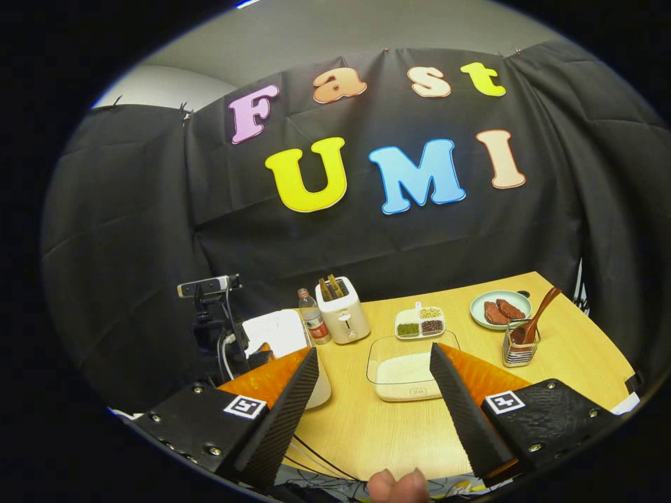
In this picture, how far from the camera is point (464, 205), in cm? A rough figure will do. 78 centimetres
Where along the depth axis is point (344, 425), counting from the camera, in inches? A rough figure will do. 14 inches
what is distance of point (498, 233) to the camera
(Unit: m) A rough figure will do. 0.77 metres
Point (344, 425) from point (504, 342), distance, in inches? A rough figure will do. 17 inches
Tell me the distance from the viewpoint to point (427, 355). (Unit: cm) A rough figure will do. 50 centimetres
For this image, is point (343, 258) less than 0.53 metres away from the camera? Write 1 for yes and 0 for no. 0
